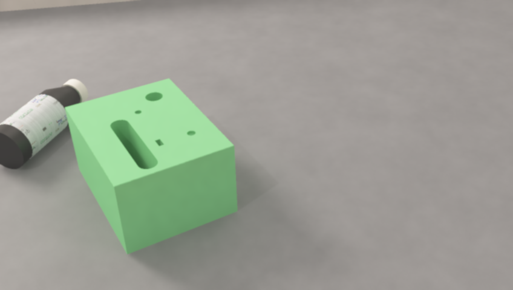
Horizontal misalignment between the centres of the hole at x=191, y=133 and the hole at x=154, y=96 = 7.9 cm
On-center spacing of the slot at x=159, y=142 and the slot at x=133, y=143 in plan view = 2.4 cm
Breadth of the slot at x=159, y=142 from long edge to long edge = 0.5 cm
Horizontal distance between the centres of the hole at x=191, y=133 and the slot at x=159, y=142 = 3.1 cm
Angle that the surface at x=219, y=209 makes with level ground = 90 deg
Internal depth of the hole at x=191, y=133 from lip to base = 0.3 cm
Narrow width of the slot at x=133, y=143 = 1.7 cm
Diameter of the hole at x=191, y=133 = 0.8 cm
